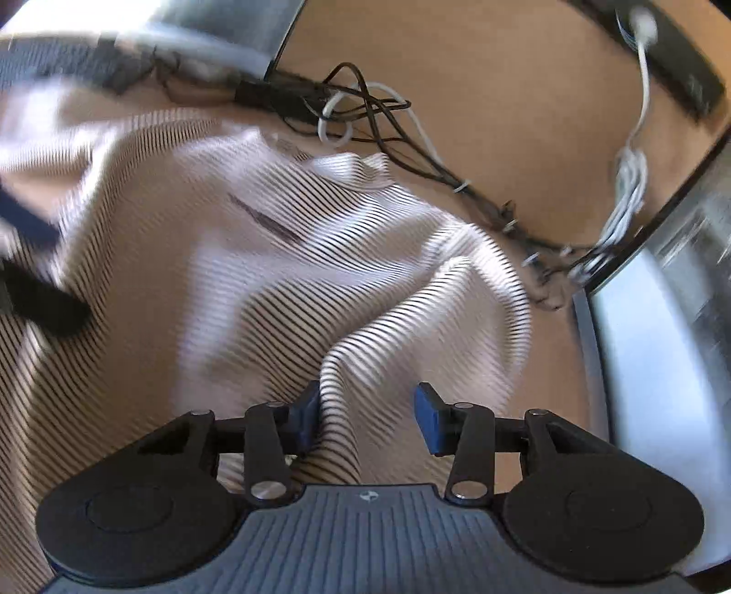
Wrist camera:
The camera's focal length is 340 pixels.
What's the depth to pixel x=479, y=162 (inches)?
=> 15.4 inches
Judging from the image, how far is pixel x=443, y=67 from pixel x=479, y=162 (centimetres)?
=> 13.3 centimetres
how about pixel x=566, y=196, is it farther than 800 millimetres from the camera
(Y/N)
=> N
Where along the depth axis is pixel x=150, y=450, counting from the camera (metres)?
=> 0.063 metres
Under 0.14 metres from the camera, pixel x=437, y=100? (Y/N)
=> N
